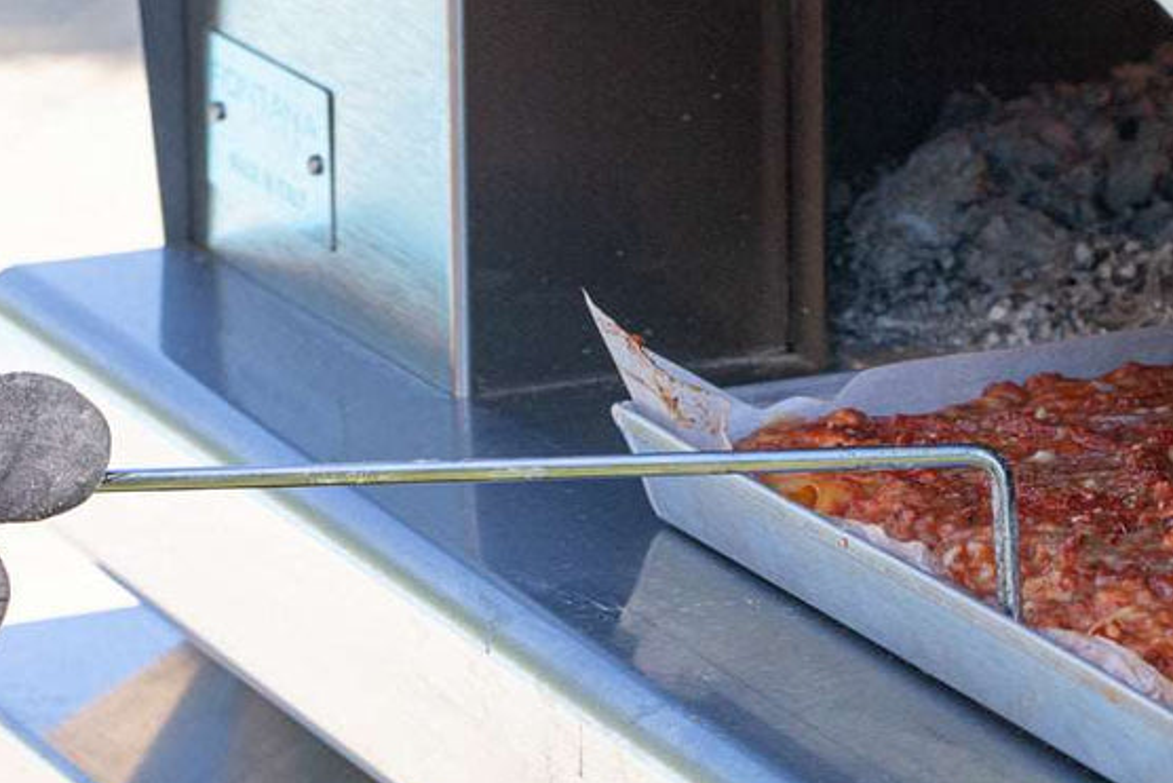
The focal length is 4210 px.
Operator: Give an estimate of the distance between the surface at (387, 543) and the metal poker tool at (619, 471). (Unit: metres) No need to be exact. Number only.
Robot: 0.18
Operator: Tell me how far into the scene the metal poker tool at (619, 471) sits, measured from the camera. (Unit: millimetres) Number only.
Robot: 1263
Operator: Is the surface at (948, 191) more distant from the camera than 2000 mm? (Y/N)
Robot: N.
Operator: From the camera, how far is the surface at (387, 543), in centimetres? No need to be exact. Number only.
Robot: 143
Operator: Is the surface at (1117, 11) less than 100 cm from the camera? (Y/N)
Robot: N.
